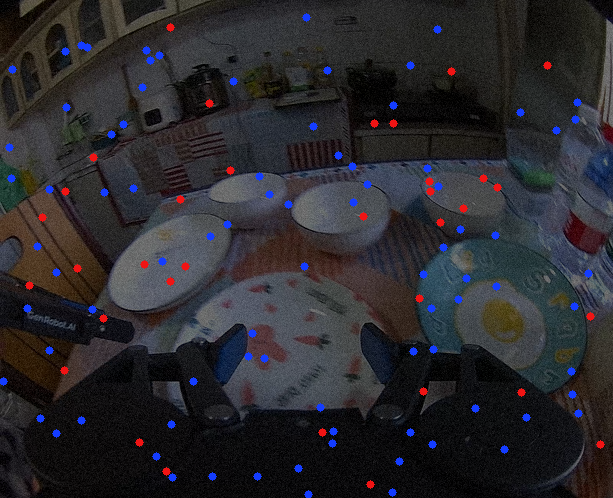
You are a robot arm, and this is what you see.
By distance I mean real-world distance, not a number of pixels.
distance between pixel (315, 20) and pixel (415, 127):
0.790 m.
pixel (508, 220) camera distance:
0.360 m.
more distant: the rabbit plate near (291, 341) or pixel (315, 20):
Pixel (315, 20).
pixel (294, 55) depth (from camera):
1.225 m.
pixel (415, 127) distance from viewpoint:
1.118 m.
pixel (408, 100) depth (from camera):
1.141 m.
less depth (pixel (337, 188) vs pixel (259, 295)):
Pixel (259, 295).
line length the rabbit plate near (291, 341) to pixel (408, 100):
1.319 m.
